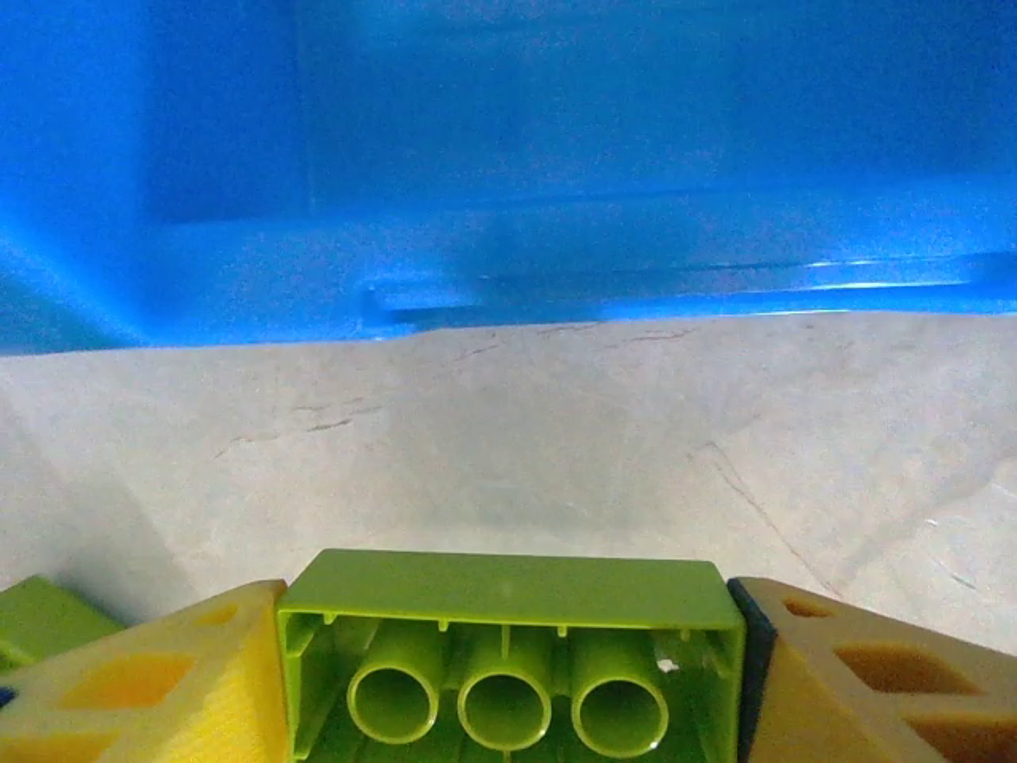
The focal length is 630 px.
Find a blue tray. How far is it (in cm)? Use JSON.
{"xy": [823, 167], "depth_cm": 11.7}
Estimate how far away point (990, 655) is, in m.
0.067
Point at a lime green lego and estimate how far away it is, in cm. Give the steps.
Position in the image: (425, 658)
Endpoints: (283, 656), (742, 656)
Size in the image = 742 − 283 = 459 px
True size ≈ 5.8 cm
Distance = focal length × true size / size in the image = 630 × 5.8 / 459 = 8.0 cm
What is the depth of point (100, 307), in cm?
6.8
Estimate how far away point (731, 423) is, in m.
0.128
